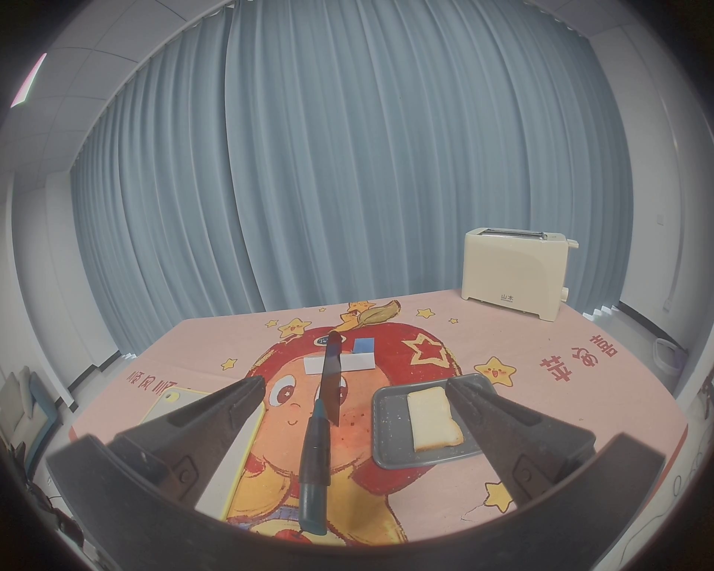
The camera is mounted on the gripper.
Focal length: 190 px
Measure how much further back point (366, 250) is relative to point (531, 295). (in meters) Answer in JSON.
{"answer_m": 0.656}
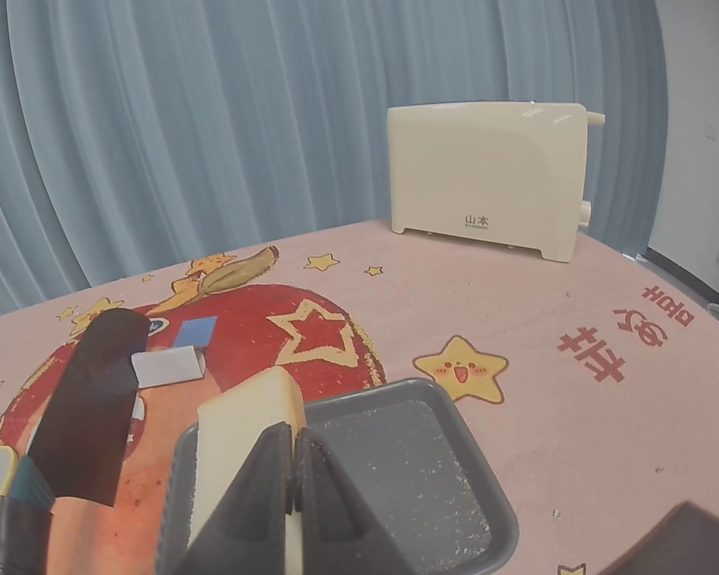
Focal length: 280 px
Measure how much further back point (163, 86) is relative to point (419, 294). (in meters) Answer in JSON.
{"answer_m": 0.299}
